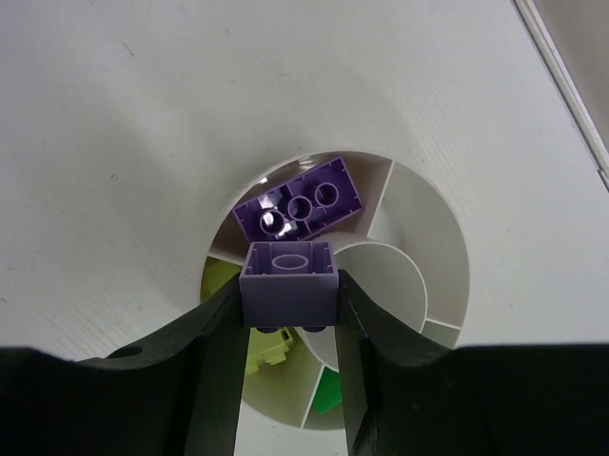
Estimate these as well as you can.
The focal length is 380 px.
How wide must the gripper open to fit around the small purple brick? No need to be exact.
3 cm
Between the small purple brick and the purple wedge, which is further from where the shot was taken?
The purple wedge
